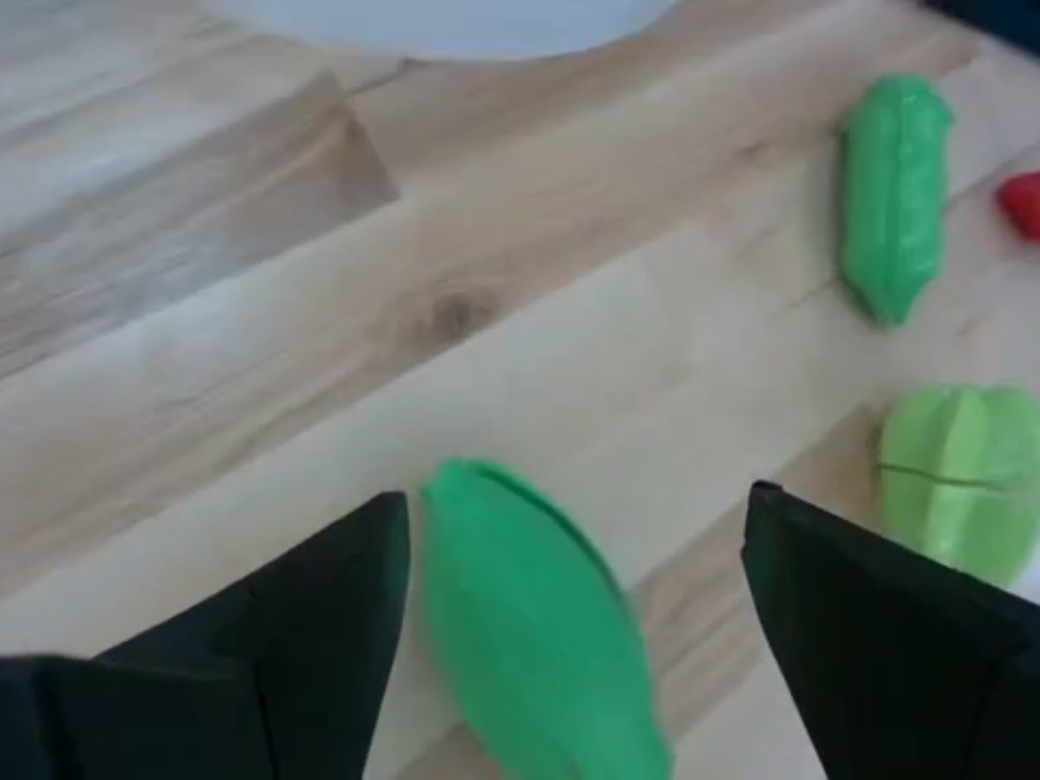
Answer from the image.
Query: How far off is the green ribbed toy vegetable located at (902, 118) from whoever took this picture (inches)? Format: JSON
Result: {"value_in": 9}
Query: How far does the green ribbed toy vegetable located at (902, 118) extend at its longest (inches)? Format: JSON
Result: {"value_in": 3}
